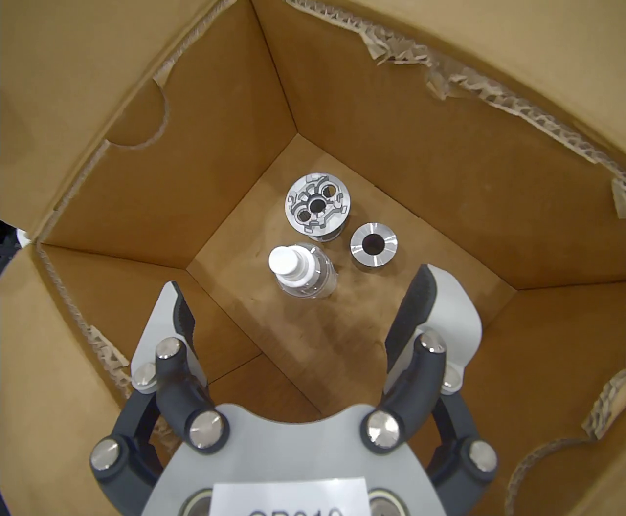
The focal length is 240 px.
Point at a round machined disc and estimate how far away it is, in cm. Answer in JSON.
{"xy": [372, 242], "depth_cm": 21.9}
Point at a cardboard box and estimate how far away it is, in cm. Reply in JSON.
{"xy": [159, 131], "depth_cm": 16.8}
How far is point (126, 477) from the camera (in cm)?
6.1
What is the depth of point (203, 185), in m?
0.23
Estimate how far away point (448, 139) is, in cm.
13.9
